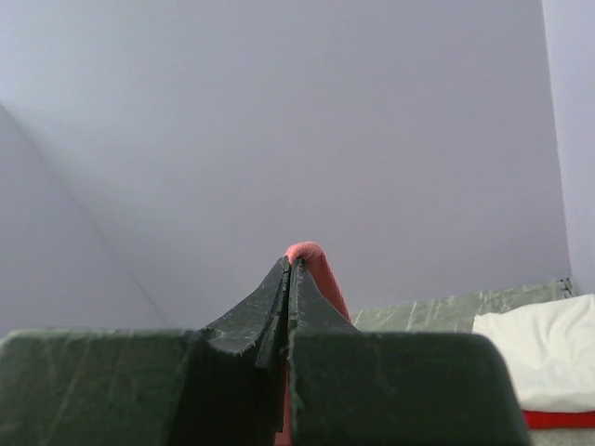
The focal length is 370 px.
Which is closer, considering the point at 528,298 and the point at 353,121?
the point at 353,121

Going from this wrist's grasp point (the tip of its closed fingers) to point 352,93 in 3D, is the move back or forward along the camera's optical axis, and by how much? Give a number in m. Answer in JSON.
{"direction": "forward", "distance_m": 0.601}

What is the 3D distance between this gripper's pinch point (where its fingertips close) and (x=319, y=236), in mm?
793

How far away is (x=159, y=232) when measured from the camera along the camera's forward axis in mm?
1048

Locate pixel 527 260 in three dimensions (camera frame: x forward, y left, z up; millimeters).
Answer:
(852, -522, -91)

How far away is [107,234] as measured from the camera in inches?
43.08

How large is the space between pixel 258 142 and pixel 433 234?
0.47 meters

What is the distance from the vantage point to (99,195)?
1026 mm

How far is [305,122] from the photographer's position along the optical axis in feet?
2.63

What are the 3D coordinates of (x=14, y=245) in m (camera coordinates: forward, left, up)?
(0.873, 0.703, -0.058)

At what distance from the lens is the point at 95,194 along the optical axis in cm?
102.7

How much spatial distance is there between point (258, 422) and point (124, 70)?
93.9 centimetres

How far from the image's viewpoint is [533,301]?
0.83 meters

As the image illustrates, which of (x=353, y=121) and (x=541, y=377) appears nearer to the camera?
(x=541, y=377)

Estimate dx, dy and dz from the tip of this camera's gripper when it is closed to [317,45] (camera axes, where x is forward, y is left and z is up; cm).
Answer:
(56.9, -2.9, 36.6)

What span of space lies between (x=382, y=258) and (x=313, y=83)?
0.46m

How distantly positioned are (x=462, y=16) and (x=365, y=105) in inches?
9.00

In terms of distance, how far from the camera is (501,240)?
0.84 metres

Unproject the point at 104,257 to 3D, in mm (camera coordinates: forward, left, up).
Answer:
(1093, 604, -109)

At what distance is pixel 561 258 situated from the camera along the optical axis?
0.83 metres

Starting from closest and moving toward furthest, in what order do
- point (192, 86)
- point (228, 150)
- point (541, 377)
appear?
1. point (541, 377)
2. point (192, 86)
3. point (228, 150)

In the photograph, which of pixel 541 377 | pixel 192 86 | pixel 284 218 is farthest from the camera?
pixel 284 218

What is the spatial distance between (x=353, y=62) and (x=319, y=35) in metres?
0.08

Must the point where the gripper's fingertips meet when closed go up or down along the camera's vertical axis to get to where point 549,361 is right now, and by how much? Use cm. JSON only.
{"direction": "down", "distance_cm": 22.6}

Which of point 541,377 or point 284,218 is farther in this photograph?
point 284,218

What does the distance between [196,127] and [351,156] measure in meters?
0.37

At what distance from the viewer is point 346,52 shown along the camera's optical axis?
28.11 inches
